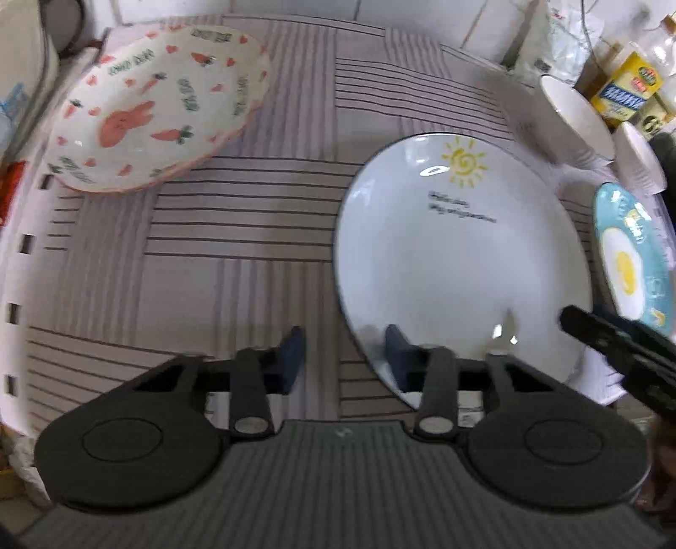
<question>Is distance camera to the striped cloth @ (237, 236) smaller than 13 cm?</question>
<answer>No</answer>
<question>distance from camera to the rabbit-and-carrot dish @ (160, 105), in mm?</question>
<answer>Approx. 199 mm</answer>
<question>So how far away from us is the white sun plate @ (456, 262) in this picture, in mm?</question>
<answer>Approx. 201 mm</answer>
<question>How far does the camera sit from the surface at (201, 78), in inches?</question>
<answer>Approx. 8.4 in</answer>
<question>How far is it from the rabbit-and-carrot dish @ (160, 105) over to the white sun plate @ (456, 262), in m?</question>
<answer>Approx. 0.254 m</answer>
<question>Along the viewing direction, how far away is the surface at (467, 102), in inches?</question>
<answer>Approx. 10.7 in</answer>
